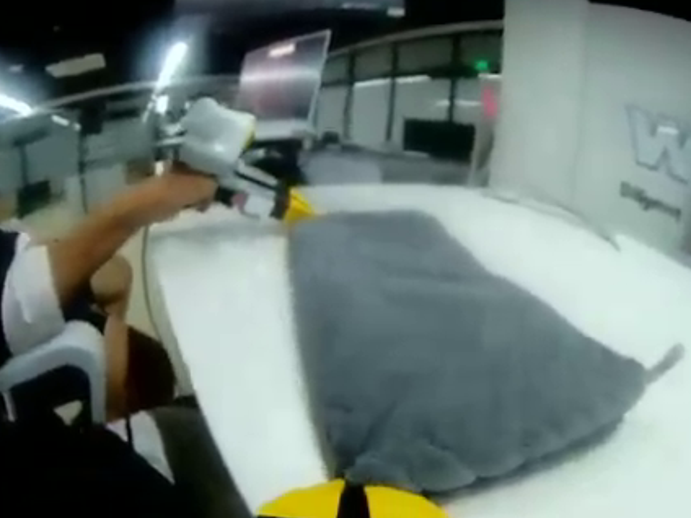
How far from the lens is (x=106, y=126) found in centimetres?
330.2

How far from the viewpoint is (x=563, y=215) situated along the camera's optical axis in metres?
0.862

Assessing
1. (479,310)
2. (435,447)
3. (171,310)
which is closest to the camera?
(435,447)

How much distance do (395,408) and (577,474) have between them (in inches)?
4.14

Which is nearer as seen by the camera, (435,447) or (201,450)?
(435,447)

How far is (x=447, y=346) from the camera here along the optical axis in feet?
0.590

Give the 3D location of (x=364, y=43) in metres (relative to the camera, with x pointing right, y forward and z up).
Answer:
(0.254, 4.158, 3.044)

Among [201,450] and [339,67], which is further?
[339,67]

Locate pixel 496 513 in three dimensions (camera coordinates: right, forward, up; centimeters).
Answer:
(6.5, 10.5, -10.2)

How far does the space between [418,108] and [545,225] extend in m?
3.639

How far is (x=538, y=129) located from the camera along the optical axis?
2.293 meters

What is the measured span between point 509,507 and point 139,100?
5.221 metres

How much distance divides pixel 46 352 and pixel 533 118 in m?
2.983

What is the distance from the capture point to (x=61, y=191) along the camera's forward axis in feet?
8.933

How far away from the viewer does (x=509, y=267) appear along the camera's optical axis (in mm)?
390

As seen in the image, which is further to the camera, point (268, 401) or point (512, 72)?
point (512, 72)

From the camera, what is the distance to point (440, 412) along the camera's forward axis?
14.0cm

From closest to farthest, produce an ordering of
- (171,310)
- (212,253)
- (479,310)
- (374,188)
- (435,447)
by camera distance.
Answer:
(435,447), (479,310), (171,310), (212,253), (374,188)

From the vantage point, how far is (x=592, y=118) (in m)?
2.029

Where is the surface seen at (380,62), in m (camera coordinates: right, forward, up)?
(0.459, 4.142, 2.685)

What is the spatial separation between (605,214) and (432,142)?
1734 mm

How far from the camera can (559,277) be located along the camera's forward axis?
0.382 meters

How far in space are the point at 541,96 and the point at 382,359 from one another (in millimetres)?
2862
